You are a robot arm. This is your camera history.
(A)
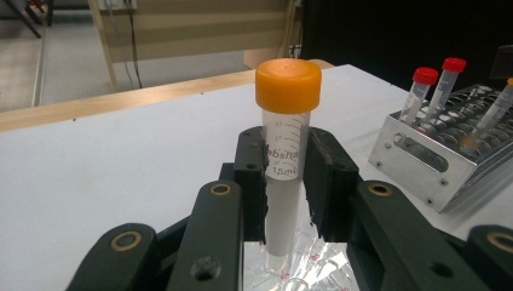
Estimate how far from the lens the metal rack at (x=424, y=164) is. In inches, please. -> About 11.5 inches.
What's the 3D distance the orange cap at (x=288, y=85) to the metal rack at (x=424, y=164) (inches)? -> About 11.4 inches.
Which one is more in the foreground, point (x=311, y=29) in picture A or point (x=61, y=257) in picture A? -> Point (x=61, y=257) in picture A.
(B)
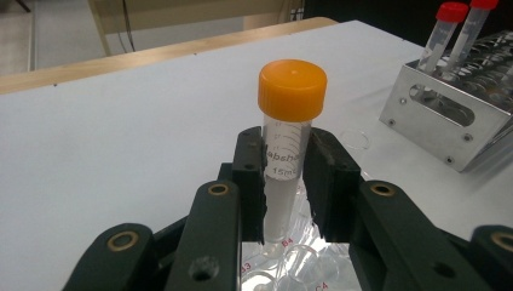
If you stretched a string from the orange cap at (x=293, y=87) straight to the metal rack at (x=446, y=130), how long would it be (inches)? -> About 10.3 inches.
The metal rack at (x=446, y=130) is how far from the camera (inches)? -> About 10.2 inches.
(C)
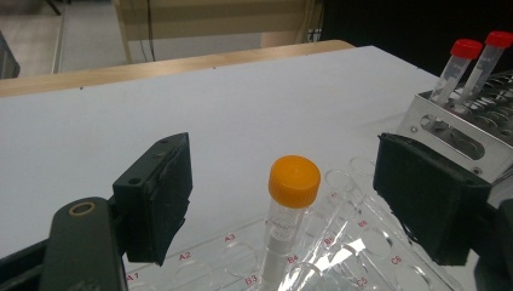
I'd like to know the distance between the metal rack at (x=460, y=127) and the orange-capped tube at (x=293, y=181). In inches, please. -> About 9.2 inches.
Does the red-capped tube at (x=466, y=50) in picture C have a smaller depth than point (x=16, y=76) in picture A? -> Yes.
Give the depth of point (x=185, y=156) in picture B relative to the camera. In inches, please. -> About 10.4 inches.
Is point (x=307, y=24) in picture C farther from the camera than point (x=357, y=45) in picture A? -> Yes.
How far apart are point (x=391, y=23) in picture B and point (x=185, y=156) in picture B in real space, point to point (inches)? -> About 46.7 inches.
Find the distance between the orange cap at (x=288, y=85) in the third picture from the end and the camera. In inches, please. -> About 2.8 inches.
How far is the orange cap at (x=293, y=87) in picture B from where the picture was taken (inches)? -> About 2.7 inches.
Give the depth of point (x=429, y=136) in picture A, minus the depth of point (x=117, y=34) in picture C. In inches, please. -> -85.5 inches.
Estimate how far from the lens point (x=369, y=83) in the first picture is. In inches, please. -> About 22.7 inches.
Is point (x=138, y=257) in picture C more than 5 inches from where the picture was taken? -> No.
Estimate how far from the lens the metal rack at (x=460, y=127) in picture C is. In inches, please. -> About 9.9 inches.
